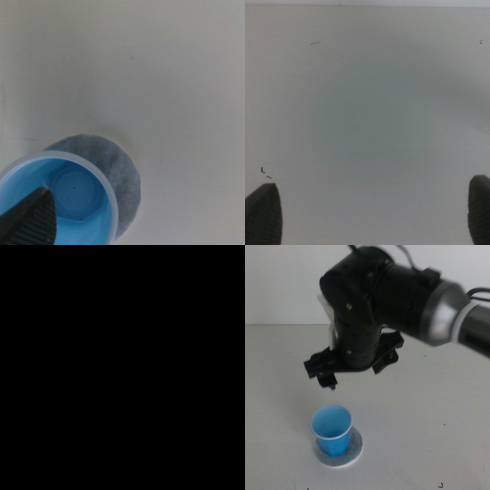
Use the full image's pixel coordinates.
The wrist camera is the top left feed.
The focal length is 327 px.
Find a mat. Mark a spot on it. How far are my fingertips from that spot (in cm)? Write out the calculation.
Where the fingertips would meet: pixel (155, 211), depth ≈ 11.9 cm
Mat: pixel (123, 176), depth ≈ 25.8 cm
Ahead = object depth - fingertip depth = 25.8 - 11.9 = 13.9 cm
Right of the fingertips ≈ -1.7 cm
Down from the fingertips ≈ 1.0 cm
Distance = √(ahead² + right² + down²) = √(13.9² + (-1.7)² + 1.0²) = 14.0 cm
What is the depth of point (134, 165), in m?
0.26
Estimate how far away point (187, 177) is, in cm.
26.2
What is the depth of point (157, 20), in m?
0.26
